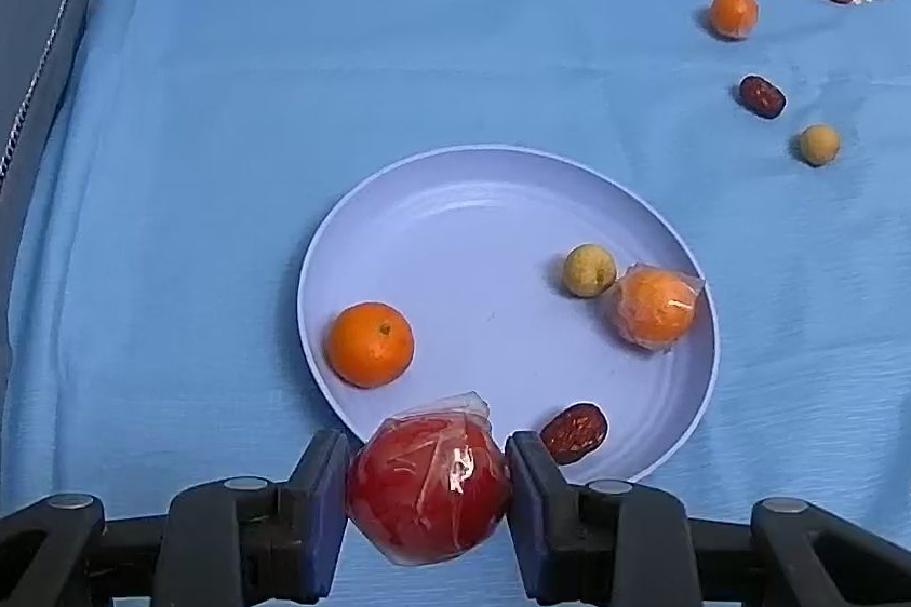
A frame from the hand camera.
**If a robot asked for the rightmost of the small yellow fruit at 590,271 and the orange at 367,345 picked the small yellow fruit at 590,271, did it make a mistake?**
no

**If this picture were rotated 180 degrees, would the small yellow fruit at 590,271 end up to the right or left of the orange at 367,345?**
left

